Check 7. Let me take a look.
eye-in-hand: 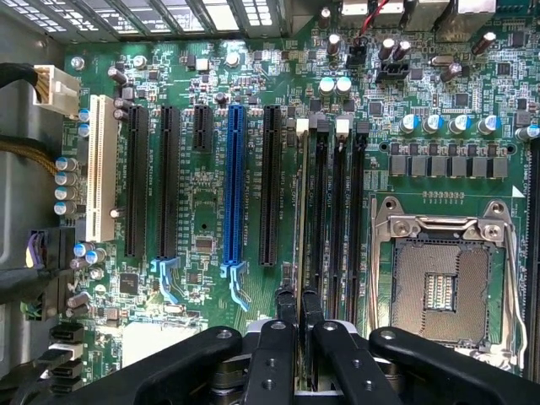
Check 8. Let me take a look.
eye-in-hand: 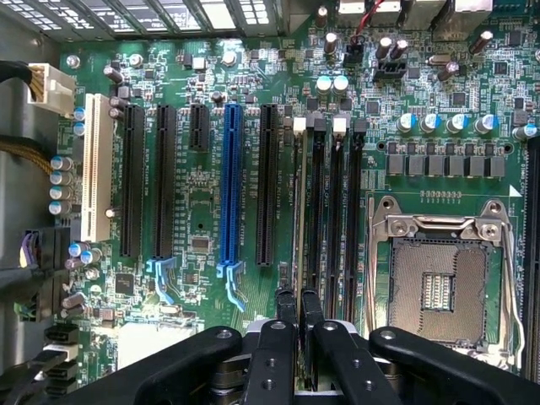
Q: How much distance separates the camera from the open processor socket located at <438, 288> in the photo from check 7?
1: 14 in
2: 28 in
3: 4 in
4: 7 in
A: 4
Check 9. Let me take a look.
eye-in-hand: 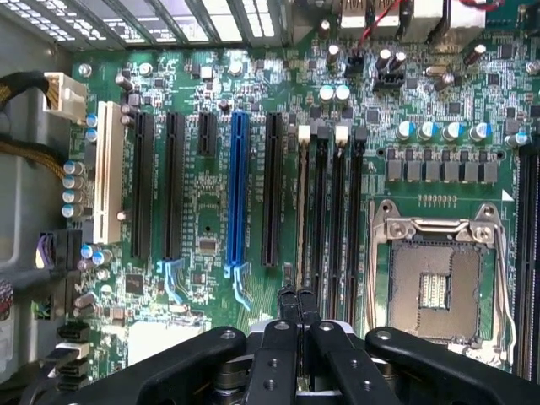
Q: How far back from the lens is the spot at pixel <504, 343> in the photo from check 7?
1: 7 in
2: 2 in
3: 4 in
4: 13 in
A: 1
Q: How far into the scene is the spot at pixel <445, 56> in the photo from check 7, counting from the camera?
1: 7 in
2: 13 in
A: 1
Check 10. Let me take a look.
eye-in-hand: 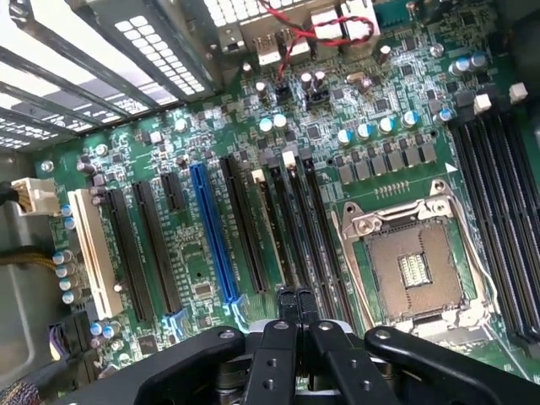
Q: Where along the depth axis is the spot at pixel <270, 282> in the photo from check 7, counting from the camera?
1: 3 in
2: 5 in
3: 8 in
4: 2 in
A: 3
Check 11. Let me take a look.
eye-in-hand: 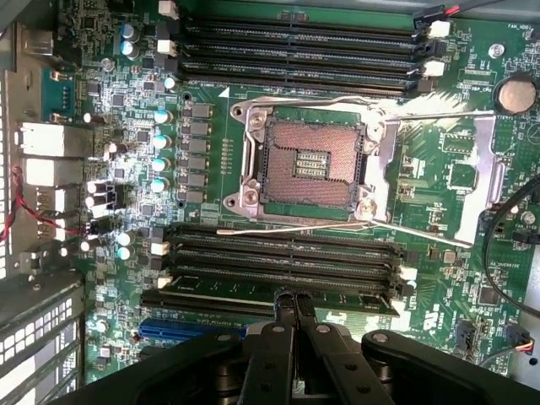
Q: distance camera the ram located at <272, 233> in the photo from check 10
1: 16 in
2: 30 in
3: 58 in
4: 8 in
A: 4
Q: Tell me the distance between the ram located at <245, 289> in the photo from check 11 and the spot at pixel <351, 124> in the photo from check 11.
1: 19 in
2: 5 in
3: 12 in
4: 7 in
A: 2
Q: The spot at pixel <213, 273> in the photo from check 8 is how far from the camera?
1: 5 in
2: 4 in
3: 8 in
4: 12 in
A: 3
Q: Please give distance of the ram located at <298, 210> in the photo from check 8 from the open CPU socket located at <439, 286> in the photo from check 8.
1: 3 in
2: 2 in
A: 1
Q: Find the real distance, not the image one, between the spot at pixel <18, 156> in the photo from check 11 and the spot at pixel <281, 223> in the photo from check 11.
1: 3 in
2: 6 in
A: 2
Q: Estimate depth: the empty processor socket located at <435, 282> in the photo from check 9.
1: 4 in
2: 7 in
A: 2
